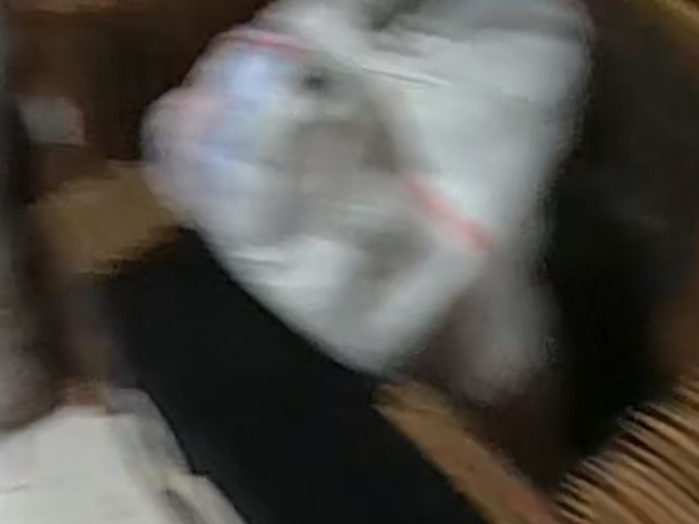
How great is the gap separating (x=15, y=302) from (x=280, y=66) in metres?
0.806

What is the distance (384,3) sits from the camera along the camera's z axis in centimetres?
107.5

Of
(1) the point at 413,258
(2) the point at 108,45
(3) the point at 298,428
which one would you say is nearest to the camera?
(1) the point at 413,258

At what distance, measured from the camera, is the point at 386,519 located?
1062 mm

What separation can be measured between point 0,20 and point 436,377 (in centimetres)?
71.2

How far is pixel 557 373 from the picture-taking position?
3.910 ft

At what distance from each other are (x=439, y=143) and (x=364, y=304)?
20.6 cm

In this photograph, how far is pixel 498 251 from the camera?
3.504ft

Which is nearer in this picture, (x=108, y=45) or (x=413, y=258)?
(x=413, y=258)

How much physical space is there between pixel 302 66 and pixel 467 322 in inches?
12.75

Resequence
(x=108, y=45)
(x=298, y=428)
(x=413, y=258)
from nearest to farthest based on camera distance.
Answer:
1. (x=413, y=258)
2. (x=298, y=428)
3. (x=108, y=45)

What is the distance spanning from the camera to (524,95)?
1030 mm

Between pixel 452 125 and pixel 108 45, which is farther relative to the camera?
pixel 108 45

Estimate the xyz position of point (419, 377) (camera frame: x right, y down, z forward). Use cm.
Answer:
(7.5, 12.3, 107.1)

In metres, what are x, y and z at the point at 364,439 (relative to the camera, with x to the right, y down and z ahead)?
(0.016, 0.188, 1.073)

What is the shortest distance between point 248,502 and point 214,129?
0.456 metres

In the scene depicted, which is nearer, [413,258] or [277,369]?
[413,258]

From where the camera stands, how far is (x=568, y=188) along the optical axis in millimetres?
1199

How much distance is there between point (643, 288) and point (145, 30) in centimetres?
68.4

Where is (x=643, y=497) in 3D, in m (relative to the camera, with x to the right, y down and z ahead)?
(0.268, 0.214, 0.915)

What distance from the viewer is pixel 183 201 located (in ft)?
3.488

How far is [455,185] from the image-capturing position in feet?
3.580

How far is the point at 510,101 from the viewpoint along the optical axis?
3.367 ft
